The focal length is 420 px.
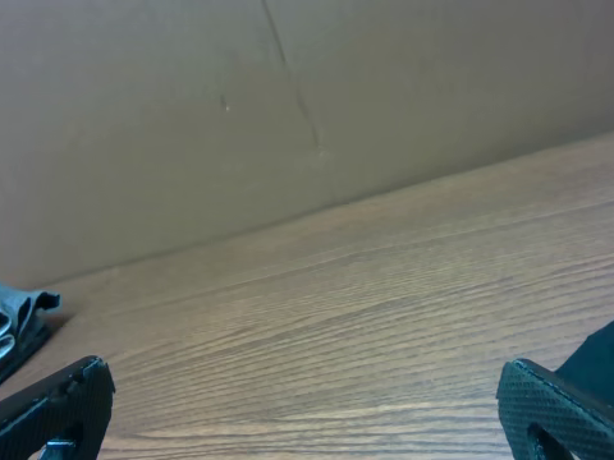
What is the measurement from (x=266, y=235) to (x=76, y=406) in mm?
575

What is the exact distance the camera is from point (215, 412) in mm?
361

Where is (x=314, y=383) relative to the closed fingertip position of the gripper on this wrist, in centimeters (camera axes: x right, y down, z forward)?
(0.7, 9.5, 25.3)

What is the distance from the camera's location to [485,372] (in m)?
0.299

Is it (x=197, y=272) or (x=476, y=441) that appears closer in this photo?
(x=476, y=441)

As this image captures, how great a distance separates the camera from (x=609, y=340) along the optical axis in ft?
0.907

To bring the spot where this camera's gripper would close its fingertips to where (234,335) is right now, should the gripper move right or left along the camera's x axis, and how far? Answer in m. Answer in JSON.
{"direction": "left", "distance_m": 0.078}

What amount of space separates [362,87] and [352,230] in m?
0.191

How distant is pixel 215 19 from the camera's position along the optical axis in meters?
0.521

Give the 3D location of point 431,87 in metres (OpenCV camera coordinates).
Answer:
(0.163, -0.187, 0.541)

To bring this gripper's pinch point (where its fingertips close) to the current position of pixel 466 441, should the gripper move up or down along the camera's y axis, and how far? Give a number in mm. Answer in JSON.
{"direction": "down", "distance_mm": 99}

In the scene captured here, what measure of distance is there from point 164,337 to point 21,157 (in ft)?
1.375

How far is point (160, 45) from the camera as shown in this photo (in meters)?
0.545

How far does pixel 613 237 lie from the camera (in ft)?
1.218

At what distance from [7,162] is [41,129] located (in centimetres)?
10.5

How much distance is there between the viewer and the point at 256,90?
565 millimetres

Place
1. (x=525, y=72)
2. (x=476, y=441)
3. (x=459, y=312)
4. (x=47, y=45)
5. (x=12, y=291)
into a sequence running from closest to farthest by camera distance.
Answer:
1. (x=476, y=441)
2. (x=459, y=312)
3. (x=525, y=72)
4. (x=47, y=45)
5. (x=12, y=291)

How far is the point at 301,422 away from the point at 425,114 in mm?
423

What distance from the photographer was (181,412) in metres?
0.377

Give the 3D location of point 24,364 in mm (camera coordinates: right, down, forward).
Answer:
(-392, 188, 570)

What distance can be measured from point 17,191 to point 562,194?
2.691 feet

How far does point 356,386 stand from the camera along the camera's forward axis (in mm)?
331

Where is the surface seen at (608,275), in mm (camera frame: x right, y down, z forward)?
(244, 37, 334)

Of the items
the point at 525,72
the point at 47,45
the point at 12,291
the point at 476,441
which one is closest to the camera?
the point at 476,441

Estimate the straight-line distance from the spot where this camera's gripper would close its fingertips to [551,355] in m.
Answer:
0.266

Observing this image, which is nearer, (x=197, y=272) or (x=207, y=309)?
(x=207, y=309)

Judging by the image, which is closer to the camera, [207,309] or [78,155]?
[207,309]
